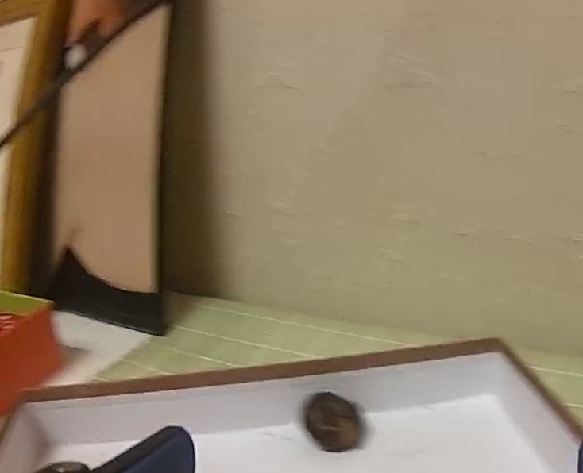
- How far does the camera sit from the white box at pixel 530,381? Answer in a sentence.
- The range from the camera to the white box at pixel 530,381 is 33.2 cm.
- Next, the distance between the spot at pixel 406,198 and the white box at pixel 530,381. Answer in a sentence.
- From the spot at pixel 406,198 to the white box at pixel 530,381 it is 20.1 cm.
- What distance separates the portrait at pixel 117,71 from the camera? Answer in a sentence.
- The portrait at pixel 117,71 sits 51.5 cm from the camera.
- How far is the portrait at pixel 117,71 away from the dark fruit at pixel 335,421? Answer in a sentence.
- Measured point to point, the portrait at pixel 117,71 and the dark fruit at pixel 335,421 are 36.6 cm apart.
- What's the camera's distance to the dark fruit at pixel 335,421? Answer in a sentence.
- The depth of the dark fruit at pixel 335,421 is 34.1 cm.
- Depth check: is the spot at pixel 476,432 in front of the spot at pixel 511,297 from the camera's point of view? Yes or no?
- yes
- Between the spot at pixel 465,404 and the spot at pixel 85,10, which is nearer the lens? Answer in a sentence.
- When the spot at pixel 85,10 and the spot at pixel 465,404 are compared by distance to the camera, the closer is the spot at pixel 465,404.
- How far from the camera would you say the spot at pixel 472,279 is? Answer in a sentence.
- The image puts the spot at pixel 472,279 at a depth of 47.4 cm.
